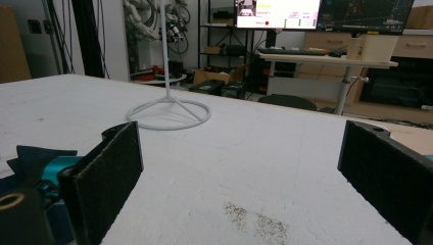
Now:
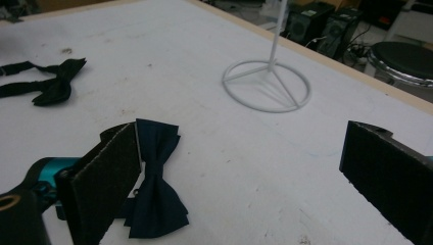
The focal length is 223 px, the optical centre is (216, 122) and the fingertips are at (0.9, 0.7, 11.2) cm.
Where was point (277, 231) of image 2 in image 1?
[200, 207]
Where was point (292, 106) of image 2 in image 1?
[196, 121]
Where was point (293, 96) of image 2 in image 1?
[197, 116]
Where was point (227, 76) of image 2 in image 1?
[131, 113]
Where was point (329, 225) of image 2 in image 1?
[248, 188]
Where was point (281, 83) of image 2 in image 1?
[186, 109]
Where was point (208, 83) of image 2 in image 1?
[112, 121]
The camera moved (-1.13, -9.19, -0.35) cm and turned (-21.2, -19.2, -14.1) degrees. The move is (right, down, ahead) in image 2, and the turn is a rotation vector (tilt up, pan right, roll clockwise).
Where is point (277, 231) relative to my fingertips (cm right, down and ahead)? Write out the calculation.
In image 1: (200, 207)
Lens distortion: small
With the camera's turn undone = (200, 207) rotated by (21.2, 19.2, 14.1) degrees = (265, 125)
Disparity in y = 125 − 231 = -106 px
Pixels from centre = 125 − 122 = 3 px
Depth = (focal length × move down − pixels from centre × move ahead) ÷ disparity = (223 × (-9.19) − 3 × (-0.35)) ÷ (-106) = (-2049.37 − (-1.05)) ÷ (-106) = -2048.32 ÷ (-106) = 19.3 cm
Right of the camera = (x − centre x) × depth ÷ focal length = (277 − 216) × 19.3 ÷ 223 = 5.3 cm
Down from the camera = (y − centre y) × depth ÷ focal length = (231 − 122) × 19.3 ÷ 223 = 9.4 cm
From the fingertips = (right, down, depth) − fingertips = (5.3, 9.4, 19.3) − (0.9, 0.7, 11.2) = (4.4, 8.7, 8.1) cm
Is that point where the fingertips would close? no
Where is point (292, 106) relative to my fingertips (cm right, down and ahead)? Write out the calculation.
In image 1: (196, 121)
Lens distortion: small
With the camera's turn undone = (196, 121) rotated by (21.2, 19.2, 14.1) degrees = (286, 38)
Disparity in y = 38 − 106 = -68 px
Pixels from centre = 38 − 122 = -84 px
Depth = (focal length × move down − pixels from centre × move ahead) ÷ disparity = (223 × (-9.19) − (-84) × (-0.35)) ÷ (-68) = (-2049.37 − 29.4) ÷ (-68) = -2078.77 ÷ (-68) = 30.6 cm
Right of the camera = (x − centre x) × depth ÷ focal length = (292 − 216) × 30.6 ÷ 223 = 10.4 cm
Down from the camera = (y − centre y) × depth ÷ focal length = (106 − 122) × 30.6 ÷ 223 = -2.2 cm
From the fingertips = (right, down, depth) − fingertips = (10.4, -2.2, 30.6) − (0.9, 0.7, 11.2) = (9.5, -2.9, 19.4) cm
Is that point where the fingertips would close? no
